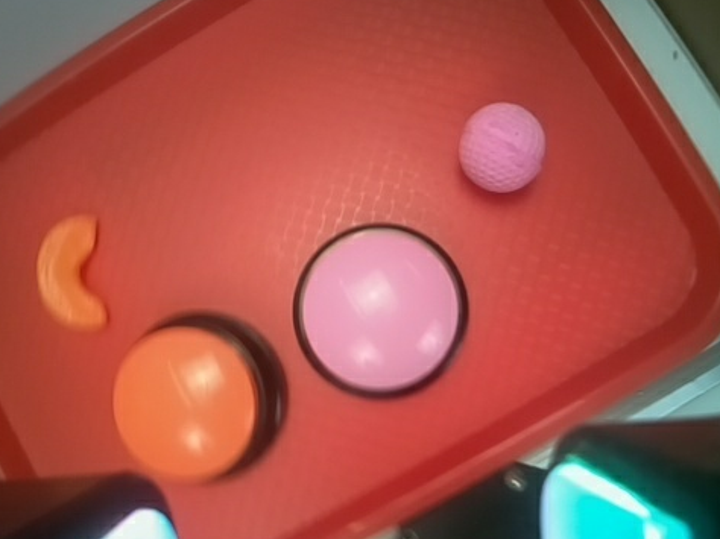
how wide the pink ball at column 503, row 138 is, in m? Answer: It measures about 0.039m.
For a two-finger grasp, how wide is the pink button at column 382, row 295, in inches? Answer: Around 3.1in across.
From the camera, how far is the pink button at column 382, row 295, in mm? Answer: Its depth is about 232mm.
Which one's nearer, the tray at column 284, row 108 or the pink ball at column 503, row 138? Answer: The pink ball is closer to the camera.
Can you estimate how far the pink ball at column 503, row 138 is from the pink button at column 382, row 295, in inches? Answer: 3.5in
